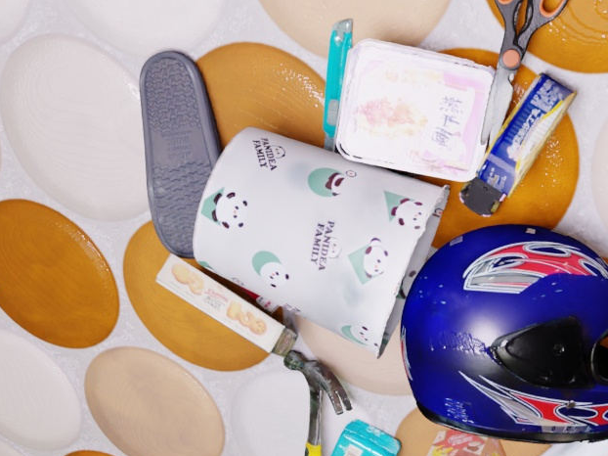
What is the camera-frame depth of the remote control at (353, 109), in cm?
110.8
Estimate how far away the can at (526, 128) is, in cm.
101.4
